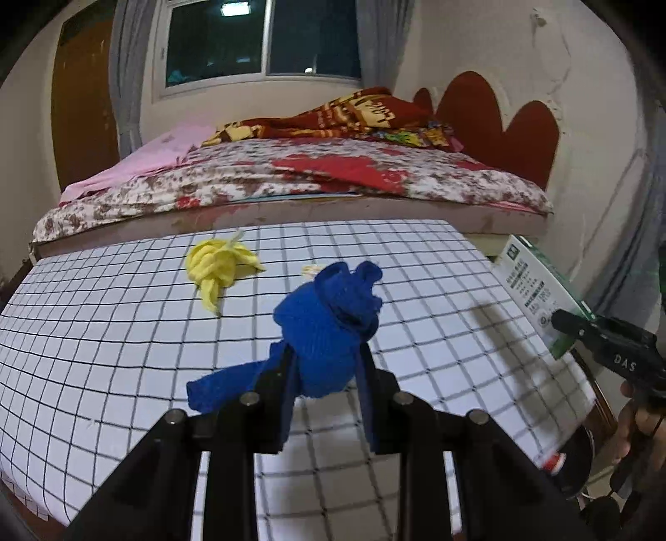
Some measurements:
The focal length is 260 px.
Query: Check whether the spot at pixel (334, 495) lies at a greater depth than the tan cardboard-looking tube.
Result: I can't spot any tan cardboard-looking tube.
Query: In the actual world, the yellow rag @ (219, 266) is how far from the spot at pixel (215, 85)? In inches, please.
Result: 72.9 inches or so.
